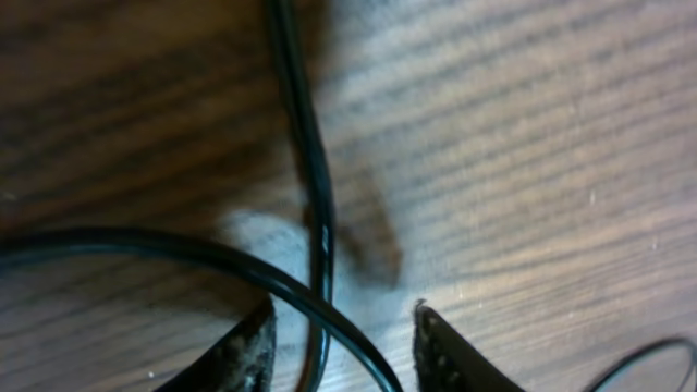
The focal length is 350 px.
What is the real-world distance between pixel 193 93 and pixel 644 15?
0.10 m

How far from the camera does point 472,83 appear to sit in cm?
7.6

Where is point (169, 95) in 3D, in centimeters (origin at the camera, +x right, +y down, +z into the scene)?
(-3.2, -1.8, 6.2)

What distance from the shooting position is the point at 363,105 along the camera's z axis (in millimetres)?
72

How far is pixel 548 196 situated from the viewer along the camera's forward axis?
3.91 inches

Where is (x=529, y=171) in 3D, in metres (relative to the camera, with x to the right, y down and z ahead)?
(0.047, -0.007, 0.093)

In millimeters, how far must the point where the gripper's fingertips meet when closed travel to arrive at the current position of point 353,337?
7

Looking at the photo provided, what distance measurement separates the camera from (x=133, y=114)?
6.2 centimetres

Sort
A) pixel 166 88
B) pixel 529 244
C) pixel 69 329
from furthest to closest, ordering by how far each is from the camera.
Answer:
pixel 529 244, pixel 69 329, pixel 166 88

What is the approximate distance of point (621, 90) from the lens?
0.285ft

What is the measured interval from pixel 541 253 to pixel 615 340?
0.288 ft

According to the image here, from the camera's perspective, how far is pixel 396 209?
8.8 centimetres

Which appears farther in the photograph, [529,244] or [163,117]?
[529,244]

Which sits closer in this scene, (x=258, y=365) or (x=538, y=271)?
(x=258, y=365)

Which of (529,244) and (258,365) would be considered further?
(529,244)

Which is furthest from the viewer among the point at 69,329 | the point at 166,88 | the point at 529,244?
the point at 529,244

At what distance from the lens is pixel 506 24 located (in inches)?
2.80

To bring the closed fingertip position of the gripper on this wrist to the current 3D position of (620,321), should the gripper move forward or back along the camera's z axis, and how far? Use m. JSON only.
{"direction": "forward", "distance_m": 0.054}

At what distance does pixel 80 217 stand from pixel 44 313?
0.091 ft

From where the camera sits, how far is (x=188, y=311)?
0.288 feet

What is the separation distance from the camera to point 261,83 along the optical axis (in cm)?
6.5

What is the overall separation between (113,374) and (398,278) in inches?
3.14

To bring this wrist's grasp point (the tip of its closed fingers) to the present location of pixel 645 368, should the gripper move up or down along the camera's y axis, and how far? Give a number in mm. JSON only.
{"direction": "down", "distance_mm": 56}

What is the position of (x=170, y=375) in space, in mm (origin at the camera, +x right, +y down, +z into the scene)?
(-50, 50, 97)

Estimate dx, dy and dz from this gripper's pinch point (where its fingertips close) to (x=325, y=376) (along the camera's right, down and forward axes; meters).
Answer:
(-0.007, 0.025, 0.021)

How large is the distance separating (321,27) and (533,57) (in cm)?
4.7

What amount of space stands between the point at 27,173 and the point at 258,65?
46 mm
